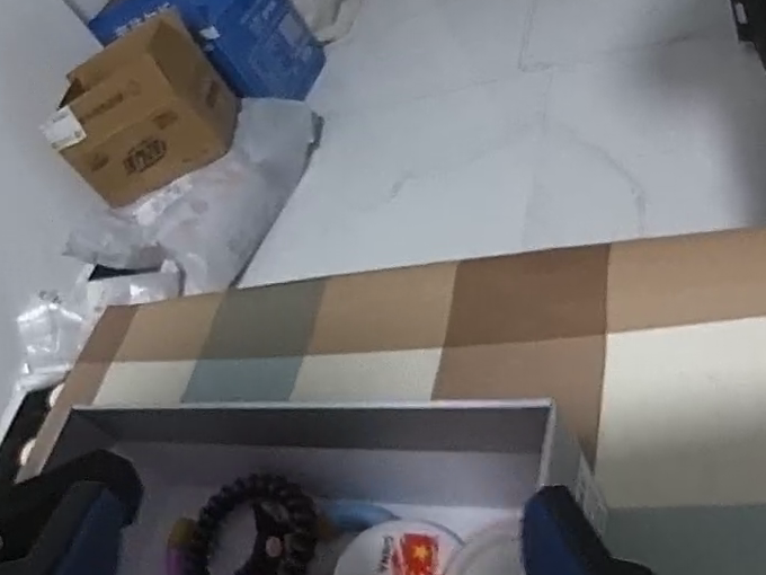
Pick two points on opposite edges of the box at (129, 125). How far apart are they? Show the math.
Physical size ≈ 29.1 cm
Opposite edges: (73, 166), (211, 67)
Size in pixels = √((211 - 73)² + (166 - 67)²) = 170 px
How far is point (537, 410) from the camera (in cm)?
15.0
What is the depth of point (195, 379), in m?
0.324
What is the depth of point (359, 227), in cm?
104.6
